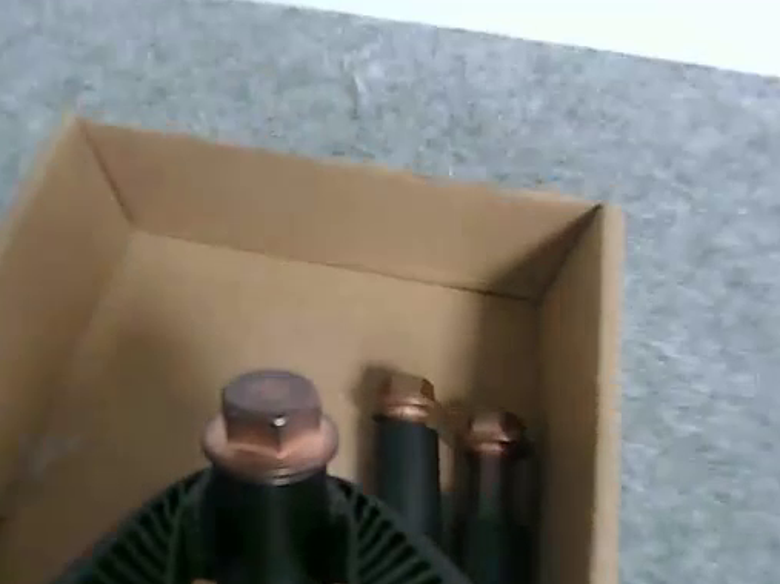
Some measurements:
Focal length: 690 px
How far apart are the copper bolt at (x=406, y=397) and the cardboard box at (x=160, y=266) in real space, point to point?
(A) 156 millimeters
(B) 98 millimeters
(B) 98 millimeters
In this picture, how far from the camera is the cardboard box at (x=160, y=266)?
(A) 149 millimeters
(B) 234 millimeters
(B) 234 millimeters
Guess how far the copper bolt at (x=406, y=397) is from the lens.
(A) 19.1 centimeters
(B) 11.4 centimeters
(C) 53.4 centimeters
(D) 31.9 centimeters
(A) 19.1 centimeters
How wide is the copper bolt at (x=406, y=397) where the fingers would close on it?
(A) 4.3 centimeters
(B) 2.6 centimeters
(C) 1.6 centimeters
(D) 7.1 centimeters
(C) 1.6 centimeters
